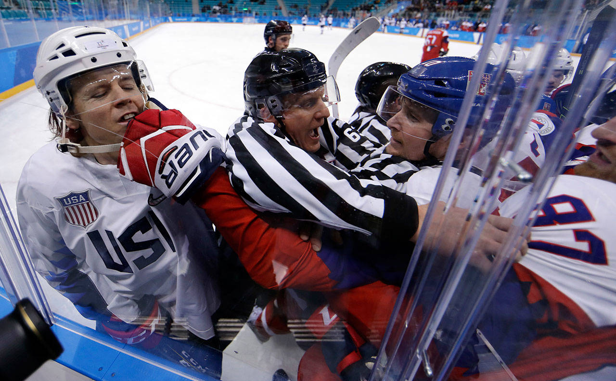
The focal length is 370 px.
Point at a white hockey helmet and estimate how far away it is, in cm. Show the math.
Location: (81, 59)
Opposite edges: (34, 69), (133, 50)
Size in pixels = √((133 - 34)² + (69 - 50)²) = 101 px
Actual size ≈ 25.4 cm
Distance from the camera = focal length × actual size / size in pixels = 370 × 25.4 / 101 = 93.0 cm
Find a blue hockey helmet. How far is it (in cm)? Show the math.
Location: (448, 94)
Opposite edges: (388, 88), (512, 98)
Size in pixels = √((512 - 388)² + (98 - 88)²) = 124 px
Actual size ≈ 31.5 cm
Distance from the camera = focal length × actual size / size in pixels = 370 × 31.5 / 124 = 94.0 cm
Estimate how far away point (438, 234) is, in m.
0.55
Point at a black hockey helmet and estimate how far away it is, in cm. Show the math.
Location: (281, 79)
Opposite edges: (244, 95), (320, 61)
Size in pixels = √((320 - 244)² + (95 - 61)²) = 83 px
Actual size ≈ 24.0 cm
Distance from the camera = focal length × actual size / size in pixels = 370 × 24.0 / 83 = 107.0 cm
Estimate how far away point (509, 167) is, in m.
0.45
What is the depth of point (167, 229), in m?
0.97
